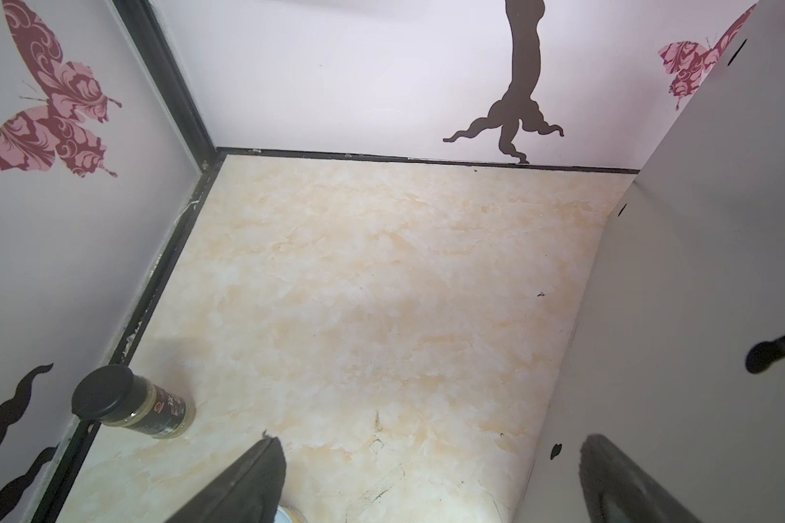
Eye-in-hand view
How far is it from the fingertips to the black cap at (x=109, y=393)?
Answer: The black cap at (x=109, y=393) is 0.307 m away.
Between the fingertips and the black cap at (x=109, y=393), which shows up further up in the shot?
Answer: In the shot, the black cap at (x=109, y=393) appears further up.
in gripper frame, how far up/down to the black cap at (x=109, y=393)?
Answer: It's 0.109 m down.
